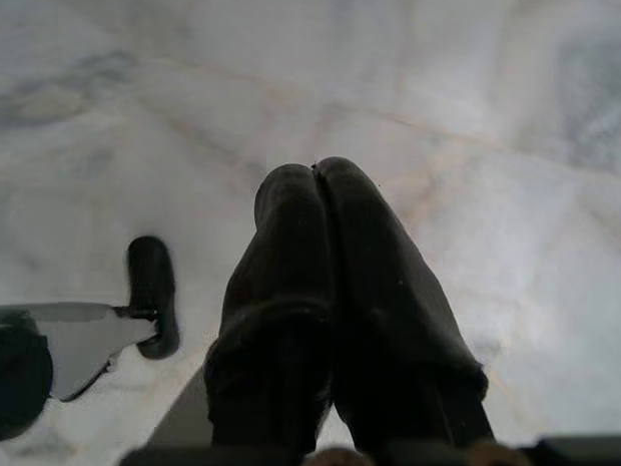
<question>Estimate the distance from the camera to the spot at pixel (620, 266).</question>
<answer>0.636 meters, roughly.</answer>
<question>What is the distance between the spot at pixel (574, 178) and the spot at pixel (234, 157), measured point to point?</question>
<answer>They're about 0.529 meters apart.</answer>
<question>Distance of the spot at pixel (303, 117) from the lens?</question>
<answer>It's roughly 0.622 meters from the lens.</answer>
<question>How far is the spot at pixel (611, 290) located from the spot at pixel (620, 266)?</question>
<answer>It's about 0.040 meters.</answer>
<question>Roughly how far is the spot at pixel (303, 117) from the spot at pixel (86, 112) in the actual scene?</question>
<answer>approx 0.339 meters</answer>
<question>How far away from the viewer does the spot at pixel (611, 290) sit?</question>
<answer>It's about 0.637 meters away.</answer>
<question>How far is the spot at pixel (574, 178) from where the picture was taken?</question>
<answer>0.630 meters.</answer>
